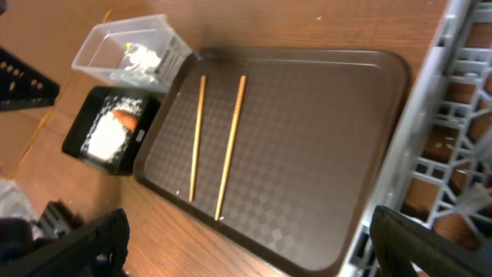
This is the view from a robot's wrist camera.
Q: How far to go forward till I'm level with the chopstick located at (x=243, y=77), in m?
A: The forward offset of the chopstick located at (x=243, y=77) from the gripper's fingertips along the gripper's axis is 0.365 metres.
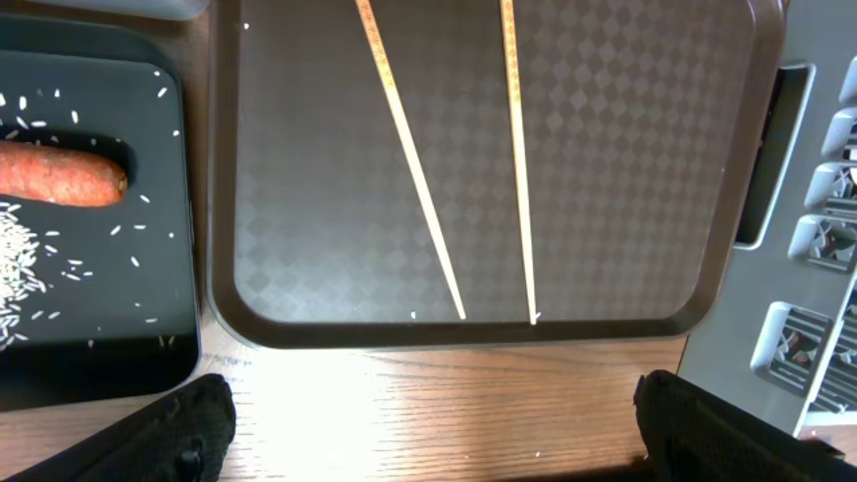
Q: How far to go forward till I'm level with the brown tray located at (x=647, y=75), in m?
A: The forward offset of the brown tray located at (x=647, y=75) from the gripper's fingertips along the gripper's axis is 0.281 metres.
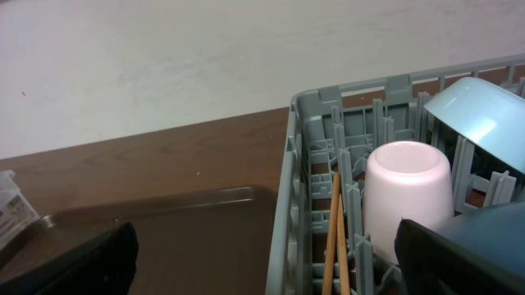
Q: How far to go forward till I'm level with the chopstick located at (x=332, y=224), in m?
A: The forward offset of the chopstick located at (x=332, y=224) from the gripper's fingertips along the gripper's axis is 0.143 metres.
